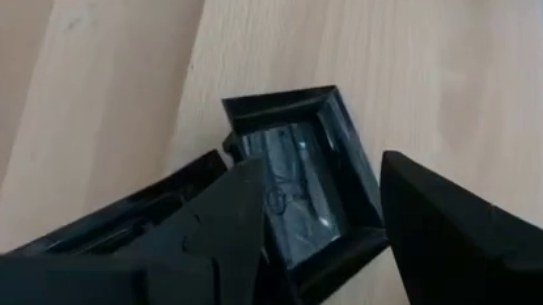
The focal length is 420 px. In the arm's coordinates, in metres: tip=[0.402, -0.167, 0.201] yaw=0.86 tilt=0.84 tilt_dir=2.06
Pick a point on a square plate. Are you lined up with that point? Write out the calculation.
Square plate: pixel (302, 179)
Where the gripper would land, going straight down: (181, 234)
Gap right in the picture ≈ 0.010 m
Gap up in the picture ≈ 0.005 m
Picture right, in the arm's axes = (cos(yaw), sin(yaw)) = (cos(0.86), sin(0.86)) = (0.652, 0.758)
Picture up, in the arm's axes = (-sin(yaw), cos(yaw)) = (-0.758, 0.652)
Move = gap right × picture right + gap up × picture up = 0.010 × (0.652, 0.758) + 0.005 × (-0.758, 0.652) = (0.003, 0.011) m
Target = tip + move = (0.402, -0.167) + (0.003, 0.011) = (0.405, -0.156) m
Distance to move = √(0.003² + 0.011²) = 0.011 m
Lined up (within 0.02 m)? 0.011 < 0.02, so yes
